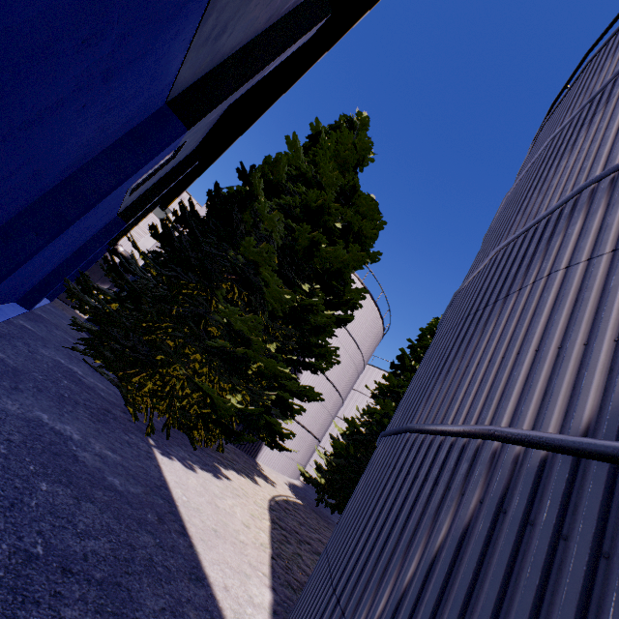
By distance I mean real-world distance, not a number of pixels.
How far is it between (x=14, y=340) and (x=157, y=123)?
6.37m

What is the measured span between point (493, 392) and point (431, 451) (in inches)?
33.3

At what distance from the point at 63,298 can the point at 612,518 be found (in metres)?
33.5

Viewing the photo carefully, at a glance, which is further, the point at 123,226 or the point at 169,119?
the point at 123,226

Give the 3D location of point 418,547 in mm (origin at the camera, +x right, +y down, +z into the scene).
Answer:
(834, 1826, 2371)

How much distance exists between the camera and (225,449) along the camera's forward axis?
43.1 feet

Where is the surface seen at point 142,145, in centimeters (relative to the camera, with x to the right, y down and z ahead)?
(-278, -273, 516)

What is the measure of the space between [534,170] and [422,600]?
22.3 feet

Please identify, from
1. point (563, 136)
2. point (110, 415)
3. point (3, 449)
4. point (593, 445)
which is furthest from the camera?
point (110, 415)

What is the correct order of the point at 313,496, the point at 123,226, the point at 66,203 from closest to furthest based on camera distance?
the point at 66,203, the point at 123,226, the point at 313,496

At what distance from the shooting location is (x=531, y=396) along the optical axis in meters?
2.32

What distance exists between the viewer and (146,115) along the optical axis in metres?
5.08

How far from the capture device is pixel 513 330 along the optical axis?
3.04 m

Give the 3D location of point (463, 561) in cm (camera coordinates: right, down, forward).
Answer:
(98, 160, 196)

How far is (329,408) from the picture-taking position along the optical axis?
20.0m

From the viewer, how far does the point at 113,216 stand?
1282cm

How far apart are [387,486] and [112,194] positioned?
19.4 feet

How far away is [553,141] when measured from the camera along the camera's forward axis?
5.72 metres

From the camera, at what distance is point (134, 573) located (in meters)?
3.11

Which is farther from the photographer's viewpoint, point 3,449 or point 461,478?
point 3,449

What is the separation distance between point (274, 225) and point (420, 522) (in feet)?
25.3

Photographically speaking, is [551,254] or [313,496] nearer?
[551,254]

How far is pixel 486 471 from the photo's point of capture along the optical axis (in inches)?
88.2
